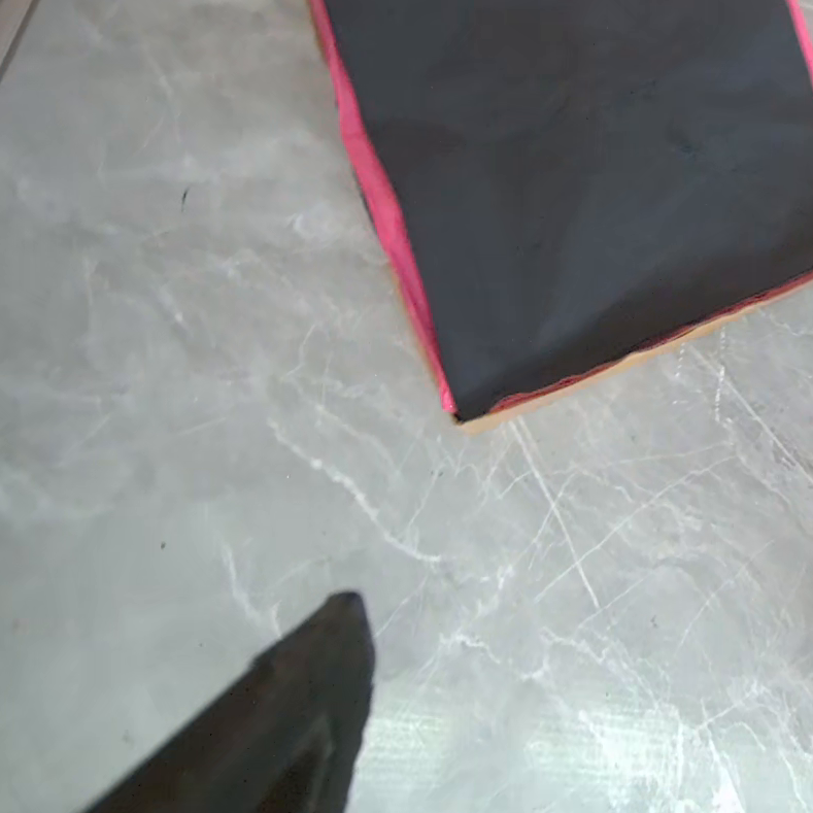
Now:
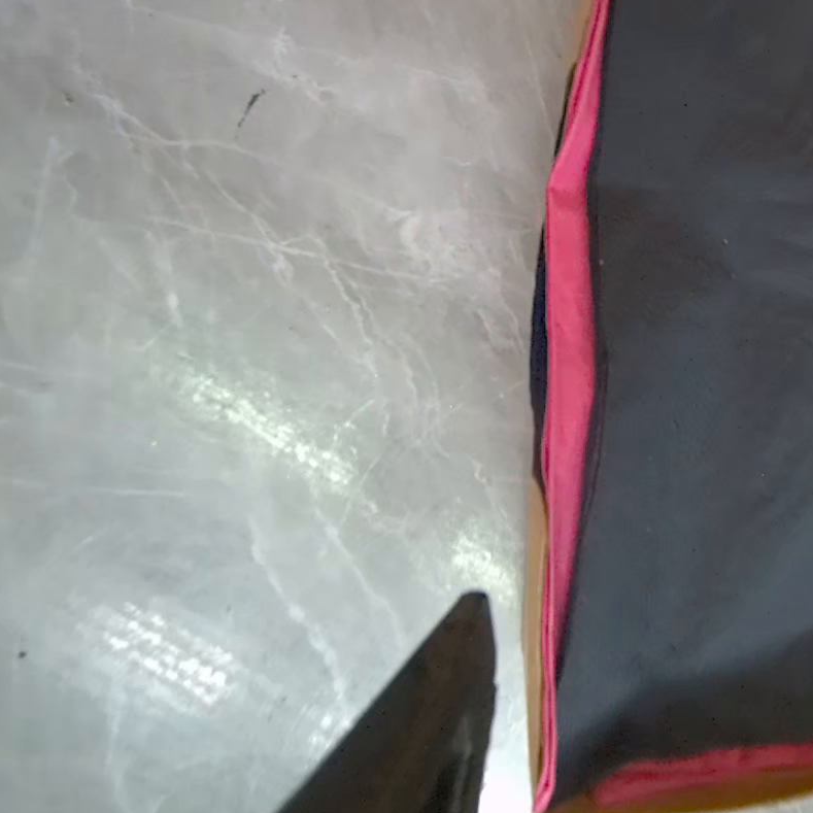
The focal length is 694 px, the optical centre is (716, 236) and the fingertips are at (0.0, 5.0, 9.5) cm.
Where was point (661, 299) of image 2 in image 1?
[424, 159]
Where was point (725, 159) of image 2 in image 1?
[436, 85]
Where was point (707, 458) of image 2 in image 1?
[492, 233]
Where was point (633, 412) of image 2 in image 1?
[430, 219]
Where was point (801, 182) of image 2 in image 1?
[482, 77]
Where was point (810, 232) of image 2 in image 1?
[498, 98]
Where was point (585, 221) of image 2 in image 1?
[368, 142]
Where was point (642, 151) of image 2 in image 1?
[387, 101]
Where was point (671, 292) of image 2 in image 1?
[428, 155]
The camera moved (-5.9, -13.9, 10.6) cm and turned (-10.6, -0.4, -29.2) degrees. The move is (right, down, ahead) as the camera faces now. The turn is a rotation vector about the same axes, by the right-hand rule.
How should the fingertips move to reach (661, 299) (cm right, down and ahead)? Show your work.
Match in image 1: (424, 159)
Lens distortion: small
Corrected for the turn = (424, 159) rotated by (10.6, 0.4, 29.2) degrees = (525, -111)
Parallax in y = -111 − 299 = -410 px
Pixels from centre = -111 − 236 = -347 px
Depth = (focal length × move down − pixels from centre × move ahead) / parallax = (694 × (-13.9) − (-347) × 10.6) / (-410) = (-9646.6 − (-3678.2)) / (-410) = -5968.4 / (-410) = 14.6 cm
Right of the camera = (x − centre x) × depth / focal length = (661 − 716) × 14.6 / 694 = -1.2 cm
Down from the camera = (y − centre y) × depth / focal length = (299 − 236) × 14.6 / 694 = 1.3 cm
Offset = (right, down, depth) − fingertips = (-1.2, 1.3, 14.6) − (0.0, 5.0, 9.5) = (-1.2, -3.7, 5.1) cm
Is that point where the fingertips would close? no
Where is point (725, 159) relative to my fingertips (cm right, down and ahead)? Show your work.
Match in image 1: (436, 85)
Lens distortion: small
Corrected for the turn = (436, 85) rotated by (10.6, 0.4, 29.2) degrees = (571, -180)
Parallax in y = -180 − 159 = -339 px
Pixels from centre = -180 − 236 = -416 px
Depth = (focal length × move down − pixels from centre × move ahead) / parallax = (694 × (-13.9) − (-416) × 10.6) / (-339) = (-9646.6 − (-4409.6)) / (-339) = -5237 / (-339) = 15.4 cm
Right of the camera = (x − centre x) × depth / focal length = (725 − 716) × 15.4 / 694 = 0.2 cm
Down from the camera = (y − centre y) × depth / focal length = (159 − 236) × 15.4 / 694 = -1.7 cm
Offset = (right, down, depth) − fingertips = (0.2, -1.7, 15.4) − (0.0, 5.0, 9.5) = (0.2, -6.7, 5.9) cm
Is that point where the fingertips would close? no
